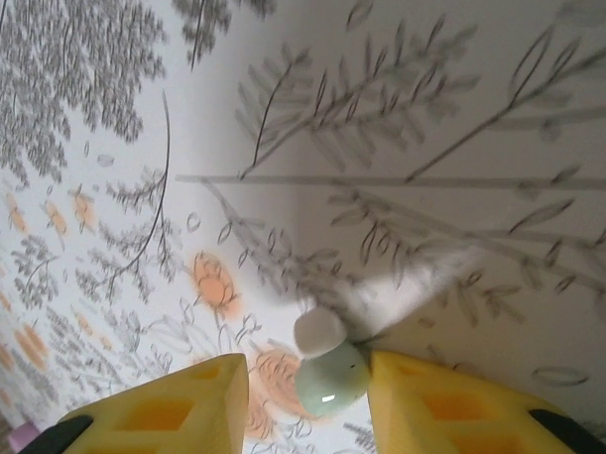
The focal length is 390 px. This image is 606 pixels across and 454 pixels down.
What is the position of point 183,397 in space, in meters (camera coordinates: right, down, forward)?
(-0.022, 0.031, 0.071)

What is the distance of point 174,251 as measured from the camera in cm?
12.2

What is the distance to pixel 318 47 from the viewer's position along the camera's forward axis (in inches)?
2.63

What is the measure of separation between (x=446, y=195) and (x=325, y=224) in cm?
2.7

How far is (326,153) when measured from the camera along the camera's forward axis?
7.5cm

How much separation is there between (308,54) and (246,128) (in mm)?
23

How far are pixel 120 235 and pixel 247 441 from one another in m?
0.10

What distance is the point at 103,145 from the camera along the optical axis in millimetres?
119

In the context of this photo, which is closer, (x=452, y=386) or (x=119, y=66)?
(x=452, y=386)

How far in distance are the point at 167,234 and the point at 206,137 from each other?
0.138 feet

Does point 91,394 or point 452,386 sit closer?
point 452,386

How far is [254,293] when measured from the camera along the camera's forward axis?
4.28 inches

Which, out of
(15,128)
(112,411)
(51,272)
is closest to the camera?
(112,411)

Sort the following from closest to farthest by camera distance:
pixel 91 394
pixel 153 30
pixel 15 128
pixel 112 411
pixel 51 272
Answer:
pixel 112 411 < pixel 153 30 < pixel 15 128 < pixel 51 272 < pixel 91 394

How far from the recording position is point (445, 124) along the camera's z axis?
0.06 meters

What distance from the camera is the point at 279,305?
10.5 centimetres

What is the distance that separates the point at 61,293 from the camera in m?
0.20

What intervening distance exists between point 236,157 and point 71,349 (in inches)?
8.67

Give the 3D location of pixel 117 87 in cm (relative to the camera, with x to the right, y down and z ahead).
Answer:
(-5.0, -3.7, 10.3)

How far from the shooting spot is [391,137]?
6.7 centimetres

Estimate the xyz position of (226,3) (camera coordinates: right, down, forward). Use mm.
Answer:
(-15, -43, 73)

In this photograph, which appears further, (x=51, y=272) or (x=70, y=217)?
(x=51, y=272)

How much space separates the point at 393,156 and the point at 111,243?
118 millimetres
